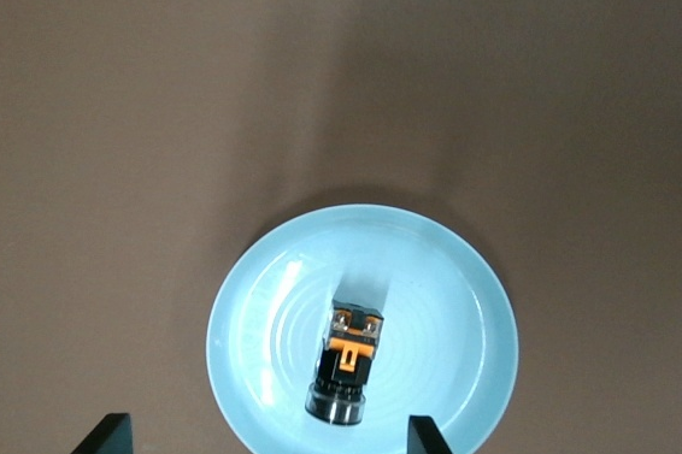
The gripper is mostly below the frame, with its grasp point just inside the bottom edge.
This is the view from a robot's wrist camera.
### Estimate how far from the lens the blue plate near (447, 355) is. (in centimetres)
roughly 28.5 cm

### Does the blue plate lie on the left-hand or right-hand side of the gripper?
right

